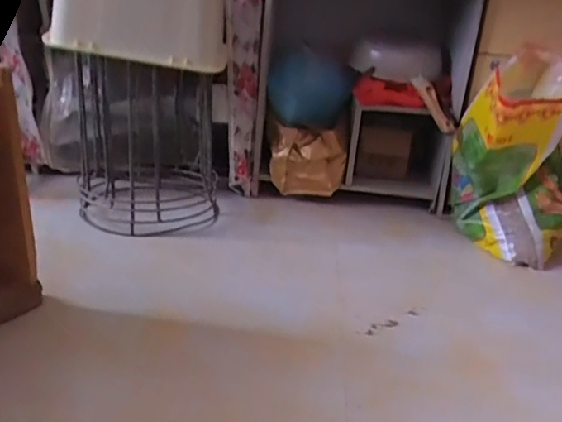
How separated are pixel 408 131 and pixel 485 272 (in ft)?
1.277

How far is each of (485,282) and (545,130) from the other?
0.327 meters

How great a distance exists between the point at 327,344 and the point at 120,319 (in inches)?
13.99

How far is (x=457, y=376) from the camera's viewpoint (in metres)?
0.884

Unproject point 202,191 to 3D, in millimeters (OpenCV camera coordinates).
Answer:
(-198, -49, 1354)

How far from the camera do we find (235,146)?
1.374 metres

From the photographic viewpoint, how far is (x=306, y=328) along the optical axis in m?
0.942

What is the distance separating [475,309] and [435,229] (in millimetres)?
387

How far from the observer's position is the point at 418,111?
121.6 cm

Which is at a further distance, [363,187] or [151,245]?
[363,187]

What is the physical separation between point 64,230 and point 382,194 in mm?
757

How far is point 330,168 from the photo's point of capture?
1353 mm

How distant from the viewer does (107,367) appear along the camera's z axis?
0.808 m

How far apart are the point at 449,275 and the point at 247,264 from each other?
0.411 meters

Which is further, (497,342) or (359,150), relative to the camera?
(359,150)

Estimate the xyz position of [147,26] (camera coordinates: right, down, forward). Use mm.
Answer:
(-259, -357, 1047)

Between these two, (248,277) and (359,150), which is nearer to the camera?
(248,277)

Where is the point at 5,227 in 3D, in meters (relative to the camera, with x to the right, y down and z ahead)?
(-0.431, 0.025, 0.849)

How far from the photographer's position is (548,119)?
1036 mm

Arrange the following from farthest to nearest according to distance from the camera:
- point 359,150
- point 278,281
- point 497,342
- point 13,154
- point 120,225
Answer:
point 359,150
point 120,225
point 278,281
point 497,342
point 13,154

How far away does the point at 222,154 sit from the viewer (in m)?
1.371

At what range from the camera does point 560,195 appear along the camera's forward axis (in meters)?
1.143

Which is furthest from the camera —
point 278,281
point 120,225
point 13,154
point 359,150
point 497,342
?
point 359,150
